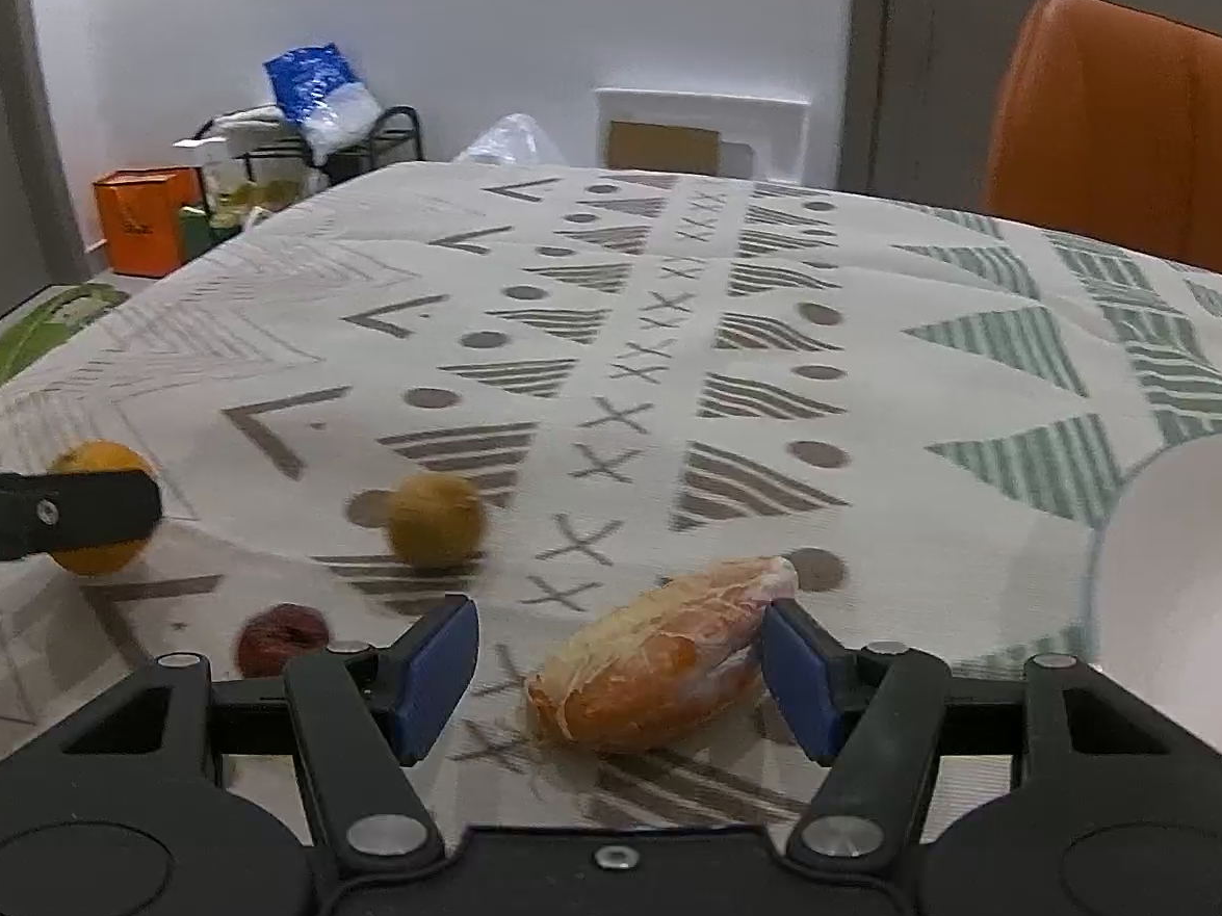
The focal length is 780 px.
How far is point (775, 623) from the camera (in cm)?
12.5
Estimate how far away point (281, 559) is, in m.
0.205
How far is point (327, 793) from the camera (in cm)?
6.1
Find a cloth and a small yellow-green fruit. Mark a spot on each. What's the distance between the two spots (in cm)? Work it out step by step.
Cloth: pixel (667, 375), depth: about 26.7 cm
Small yellow-green fruit: pixel (436, 512), depth: about 19.5 cm
Gap across the image: about 7.5 cm
Depth gap = 26.7 - 19.5 = 7.2 cm
Total distance = sqrt(gap across the image^2 + depth gap^2) = sqrt(7.5^2 + 7.2^2) = 10.4 cm
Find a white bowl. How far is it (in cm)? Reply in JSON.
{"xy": [1216, 545], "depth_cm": 16.6}
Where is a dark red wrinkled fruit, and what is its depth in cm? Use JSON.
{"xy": [280, 633], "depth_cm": 16.0}
